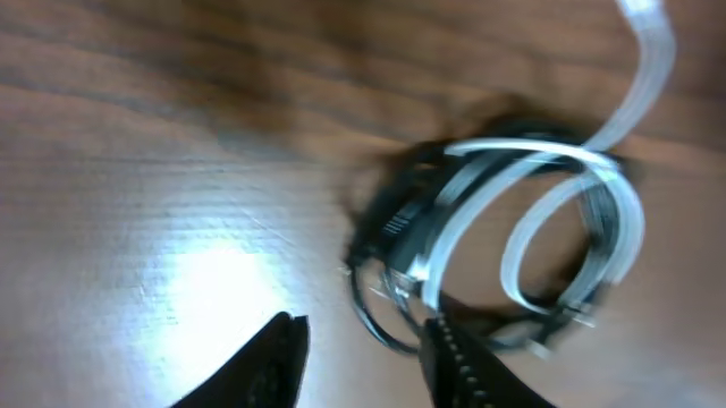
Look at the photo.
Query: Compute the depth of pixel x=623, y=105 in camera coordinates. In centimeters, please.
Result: 18.0 cm.
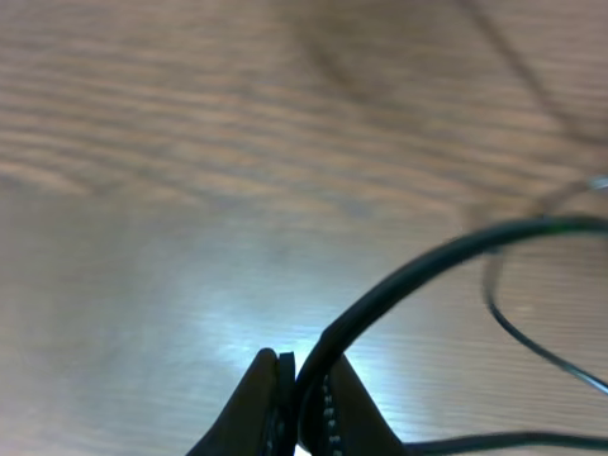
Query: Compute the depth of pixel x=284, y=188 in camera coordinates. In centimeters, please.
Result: 26.3 cm.
